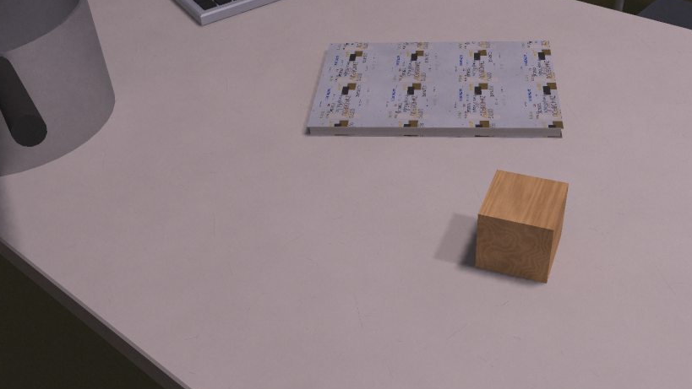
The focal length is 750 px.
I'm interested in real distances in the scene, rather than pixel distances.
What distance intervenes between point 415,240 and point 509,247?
7.9 cm

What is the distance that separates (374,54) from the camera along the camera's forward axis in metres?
0.774

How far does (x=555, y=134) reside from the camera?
2.163ft

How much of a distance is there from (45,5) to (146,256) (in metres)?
0.345

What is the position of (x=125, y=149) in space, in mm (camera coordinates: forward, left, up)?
(697, 204, 41)

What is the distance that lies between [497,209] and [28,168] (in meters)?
0.427

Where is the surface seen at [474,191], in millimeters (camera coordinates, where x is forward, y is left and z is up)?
(614, -105, 3)

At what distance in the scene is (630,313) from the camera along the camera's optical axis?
50.5cm

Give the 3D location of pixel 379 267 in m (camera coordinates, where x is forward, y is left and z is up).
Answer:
(0.556, -0.025, -0.054)

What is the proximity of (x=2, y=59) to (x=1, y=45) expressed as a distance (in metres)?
0.218

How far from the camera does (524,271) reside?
53.2cm

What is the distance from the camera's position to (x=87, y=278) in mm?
571

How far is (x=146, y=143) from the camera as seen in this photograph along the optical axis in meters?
0.703

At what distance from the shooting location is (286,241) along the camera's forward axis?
23.02 inches

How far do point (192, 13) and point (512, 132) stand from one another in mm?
430

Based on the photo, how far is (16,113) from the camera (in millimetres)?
487

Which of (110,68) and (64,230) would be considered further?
(110,68)

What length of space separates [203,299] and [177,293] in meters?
0.021

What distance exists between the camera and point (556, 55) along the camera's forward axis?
766 millimetres
